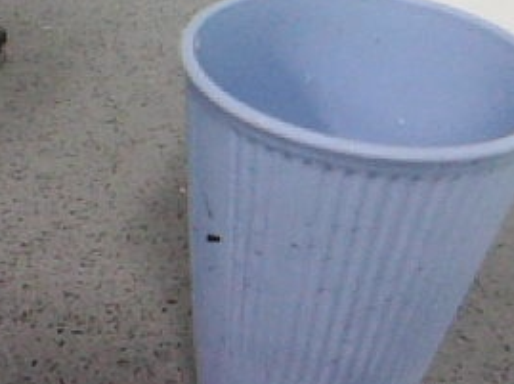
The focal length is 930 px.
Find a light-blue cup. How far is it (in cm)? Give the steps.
Location: (369, 230)
Opposite edges: (187, 143), (466, 290)
Span in the image = √((466 - 187)² + (290 - 143)²) = 315 px
Physical span ≈ 6.8 cm
Depth = focal length × physical span / span in the image = 930 × 6.8 / 315 = 20.1 cm
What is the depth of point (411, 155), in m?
0.172
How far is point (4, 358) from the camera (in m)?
0.275
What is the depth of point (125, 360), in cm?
27.7
